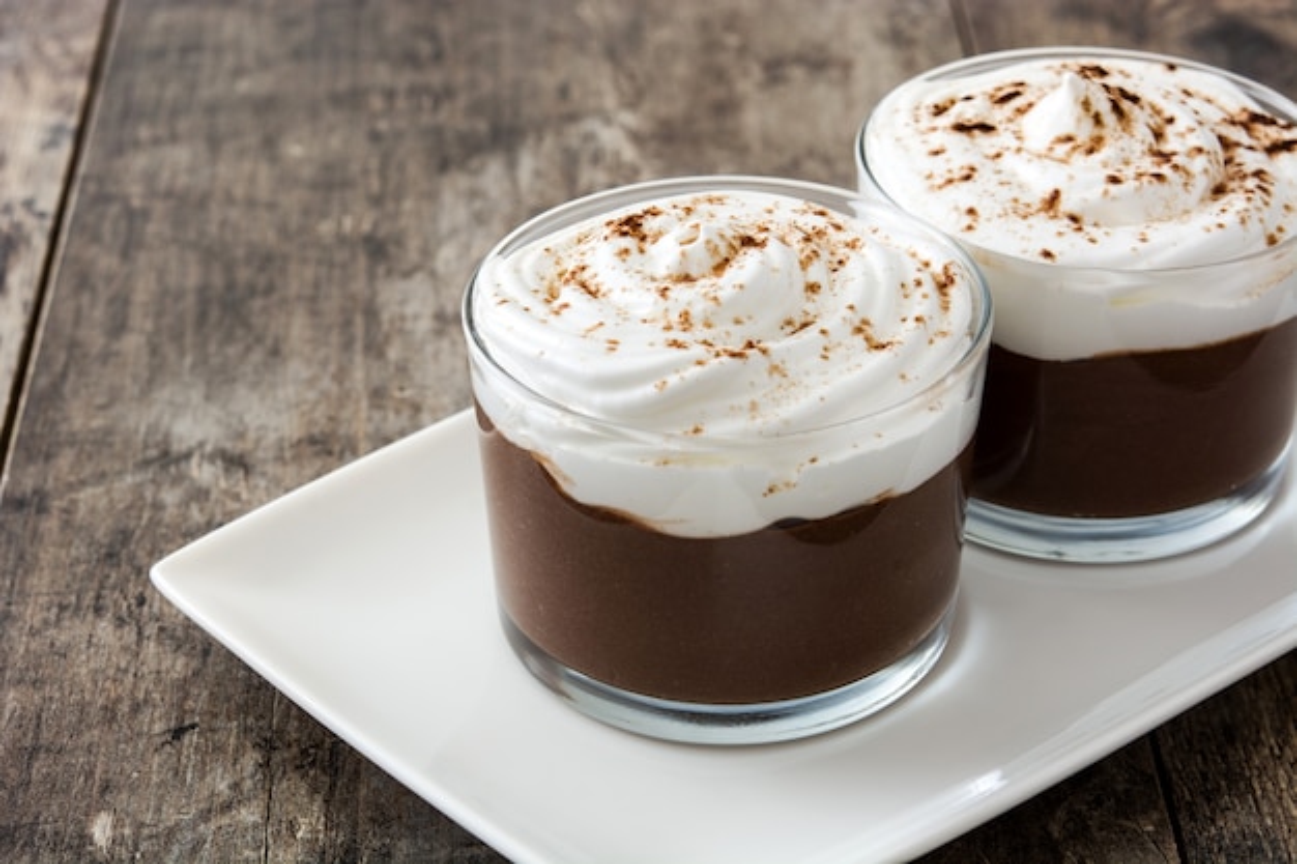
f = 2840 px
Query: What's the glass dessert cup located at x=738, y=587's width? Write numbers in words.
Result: Four inches
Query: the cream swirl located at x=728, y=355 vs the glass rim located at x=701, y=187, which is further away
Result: The glass rim
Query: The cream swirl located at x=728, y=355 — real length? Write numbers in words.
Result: Three inches
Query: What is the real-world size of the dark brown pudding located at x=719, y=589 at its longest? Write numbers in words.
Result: Three inches
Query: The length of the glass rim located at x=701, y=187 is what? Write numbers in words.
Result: Four inches
